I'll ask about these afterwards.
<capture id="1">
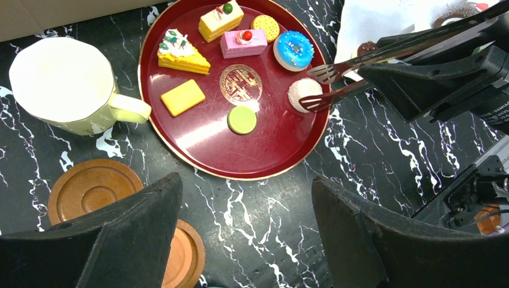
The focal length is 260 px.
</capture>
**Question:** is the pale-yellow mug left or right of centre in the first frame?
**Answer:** Left

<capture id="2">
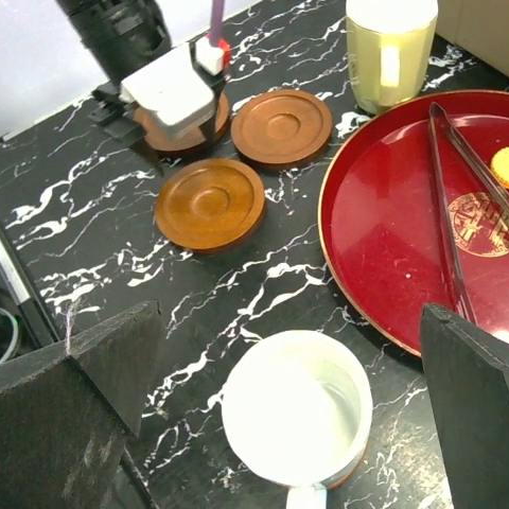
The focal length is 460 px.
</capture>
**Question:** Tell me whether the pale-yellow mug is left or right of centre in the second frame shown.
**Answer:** Right

